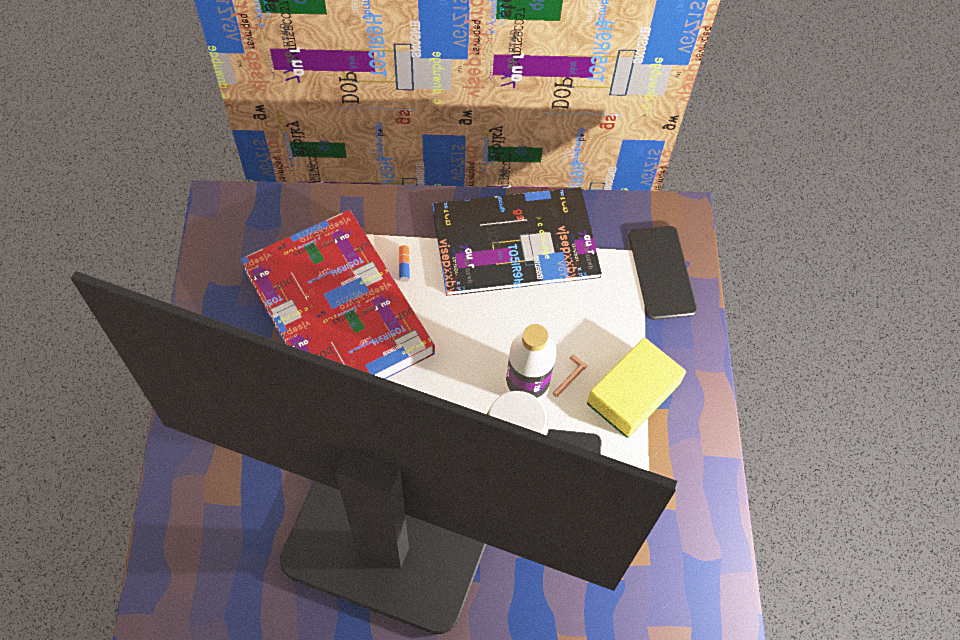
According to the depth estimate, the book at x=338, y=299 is 1.32 m from the camera.
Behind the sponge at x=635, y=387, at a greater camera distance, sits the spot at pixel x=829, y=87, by 1.23 m.
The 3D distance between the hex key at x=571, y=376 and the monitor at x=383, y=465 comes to 0.41 m.
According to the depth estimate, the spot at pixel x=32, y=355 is 2.09 m from the camera.
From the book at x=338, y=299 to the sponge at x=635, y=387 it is 0.40 m.
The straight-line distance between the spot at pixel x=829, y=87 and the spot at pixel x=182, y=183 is 1.56 m.
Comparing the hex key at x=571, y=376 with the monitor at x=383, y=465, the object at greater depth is the hex key.
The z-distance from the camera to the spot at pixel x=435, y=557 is 1.18 m.
